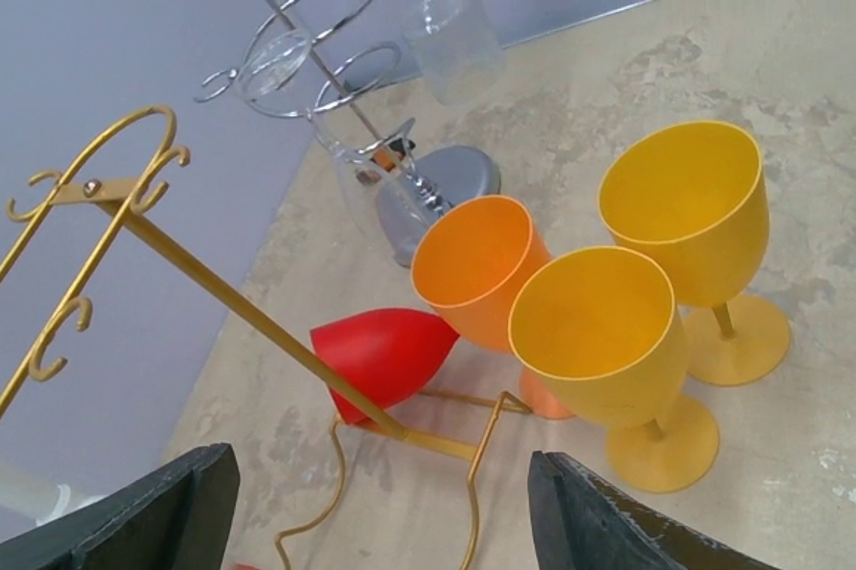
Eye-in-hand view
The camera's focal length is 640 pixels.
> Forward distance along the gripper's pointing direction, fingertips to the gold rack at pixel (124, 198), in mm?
155 mm
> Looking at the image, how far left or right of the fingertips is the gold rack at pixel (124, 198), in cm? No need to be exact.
12 cm left
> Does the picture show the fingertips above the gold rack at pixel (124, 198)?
no
